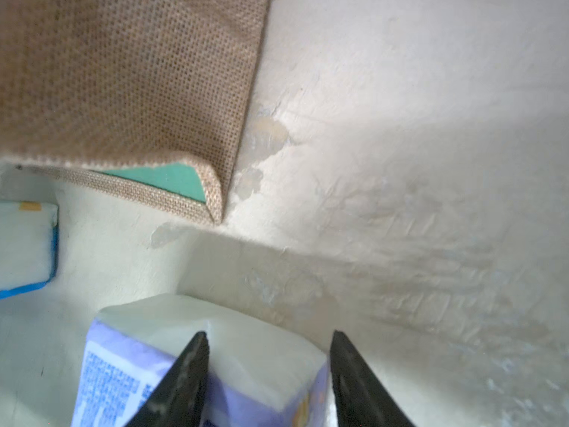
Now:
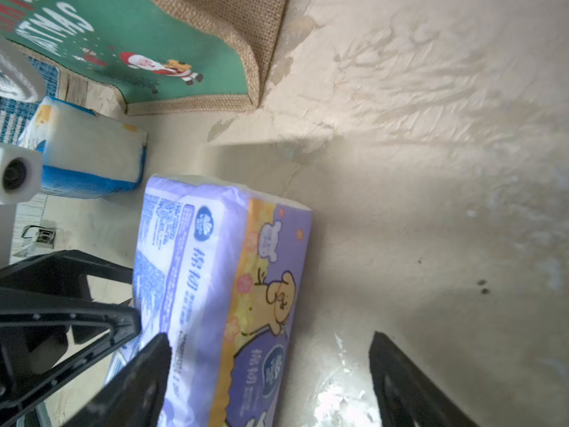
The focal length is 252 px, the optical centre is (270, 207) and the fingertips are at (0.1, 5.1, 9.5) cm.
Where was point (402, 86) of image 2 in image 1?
[403, 257]
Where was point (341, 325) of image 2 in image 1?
out of view
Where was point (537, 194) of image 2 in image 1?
out of view
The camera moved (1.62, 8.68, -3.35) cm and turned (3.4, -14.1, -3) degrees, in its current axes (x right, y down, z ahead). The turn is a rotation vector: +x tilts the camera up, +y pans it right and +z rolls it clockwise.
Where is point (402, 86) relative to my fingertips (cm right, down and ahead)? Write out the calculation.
Same point in image 1: (403, 257)
Lens distortion: small
Corrected for the turn = (403, 257) rotated by (-3.4, 14.1, 3) degrees = (495, 294)
Shift in y = 294 − 86 = 208 px
Pixels from centre = 294 − 207 = 87 px
Depth = (focal length × move down − pixels from centre × move ahead) ÷ shift = (252 × 8.68 − 87 × (-3.35)) ÷ 208 = (2187.36 − (-291.45)) ÷ 208 = 2478.81 ÷ 208 = 11.9 cm
Right of the camera ≈ 6.3 cm
Down from the camera ≈ -5.3 cm
From the fingertips = (right, down, depth) − fingertips = (6.3, -5.3, 11.9) − (0.1, 5.1, 9.5) = (6.2, -10.4, 2.4) cm
Between the fingers? no
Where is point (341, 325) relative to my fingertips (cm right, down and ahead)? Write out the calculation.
Same point in image 1: out of view, so can't triangulate
Depth ≈ 12.7 cm
Right of the camera ≈ 3.6 cm
Down from the camera ≈ 5.5 cm
From the fingertips = (right, down, depth) − fingertips = (3.6, 5.5, 12.7) − (0.1, 5.1, 9.5) = (3.5, 0.4, 3.2) cm
Between the fingers? no
